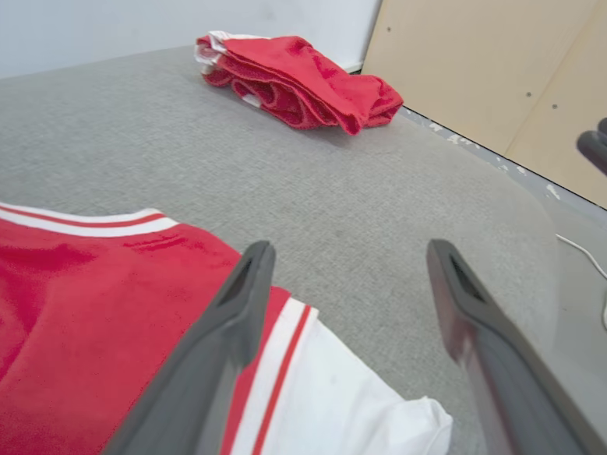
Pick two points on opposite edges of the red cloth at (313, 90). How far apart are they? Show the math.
True size ≈ 17.6 cm
Endpoints: (218, 42), (380, 125)
Apparent size = √((380 − 218)² + (125 − 42)²) = 182 px
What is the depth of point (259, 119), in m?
0.350
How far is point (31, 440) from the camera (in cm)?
11.0
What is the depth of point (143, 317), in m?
0.146
